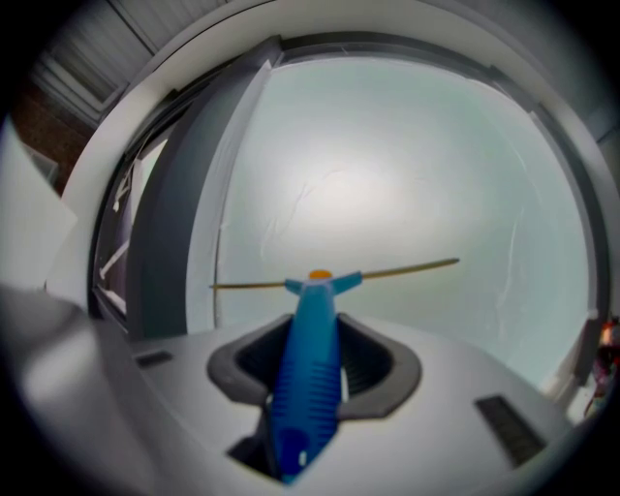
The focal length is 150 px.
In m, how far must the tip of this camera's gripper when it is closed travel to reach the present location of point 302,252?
0.101

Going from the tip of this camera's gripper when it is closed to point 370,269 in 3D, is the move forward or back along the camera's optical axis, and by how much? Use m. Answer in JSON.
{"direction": "forward", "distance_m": 0.071}

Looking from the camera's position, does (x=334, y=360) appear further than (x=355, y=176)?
No

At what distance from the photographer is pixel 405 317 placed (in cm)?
15.8

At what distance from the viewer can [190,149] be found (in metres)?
0.157

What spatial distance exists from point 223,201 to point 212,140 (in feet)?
0.383

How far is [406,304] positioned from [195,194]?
0.339m

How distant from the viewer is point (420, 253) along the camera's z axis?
170 mm

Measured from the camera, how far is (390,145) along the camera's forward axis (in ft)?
0.689

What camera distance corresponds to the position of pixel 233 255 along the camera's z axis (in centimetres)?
21.8

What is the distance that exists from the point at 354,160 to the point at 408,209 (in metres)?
0.116

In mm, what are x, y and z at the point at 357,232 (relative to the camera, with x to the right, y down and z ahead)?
(60, -16, 190)

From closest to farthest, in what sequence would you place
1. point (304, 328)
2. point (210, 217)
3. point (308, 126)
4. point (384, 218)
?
1. point (304, 328)
2. point (384, 218)
3. point (210, 217)
4. point (308, 126)

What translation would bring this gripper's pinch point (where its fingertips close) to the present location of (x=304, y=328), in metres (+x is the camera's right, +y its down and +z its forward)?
(0.001, 0.005, -0.016)

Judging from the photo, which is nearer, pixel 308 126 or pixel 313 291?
pixel 313 291

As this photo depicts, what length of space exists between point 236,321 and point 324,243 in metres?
0.180

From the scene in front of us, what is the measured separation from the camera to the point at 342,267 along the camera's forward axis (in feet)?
0.606

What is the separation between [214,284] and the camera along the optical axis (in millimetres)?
216

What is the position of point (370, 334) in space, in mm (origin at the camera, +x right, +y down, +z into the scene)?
(32, 50, 70)

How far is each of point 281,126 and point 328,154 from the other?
0.148 m

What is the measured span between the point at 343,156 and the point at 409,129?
16.2 centimetres

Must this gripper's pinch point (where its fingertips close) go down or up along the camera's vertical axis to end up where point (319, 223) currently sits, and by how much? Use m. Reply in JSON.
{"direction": "up", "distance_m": 0.082}

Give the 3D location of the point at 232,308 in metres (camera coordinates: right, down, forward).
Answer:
(-0.126, 0.101, 0.201)

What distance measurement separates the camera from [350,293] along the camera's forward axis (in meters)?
0.177

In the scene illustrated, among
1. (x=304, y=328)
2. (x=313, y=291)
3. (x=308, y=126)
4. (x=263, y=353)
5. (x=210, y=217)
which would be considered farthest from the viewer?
(x=308, y=126)

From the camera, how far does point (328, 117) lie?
0.247 metres
